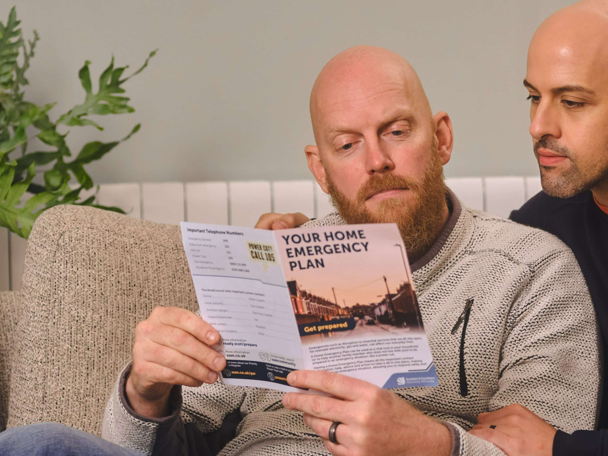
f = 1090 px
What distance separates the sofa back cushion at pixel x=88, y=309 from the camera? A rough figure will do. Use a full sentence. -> The estimated depth of the sofa back cushion at pixel x=88, y=309 from the camera is 153 centimetres.
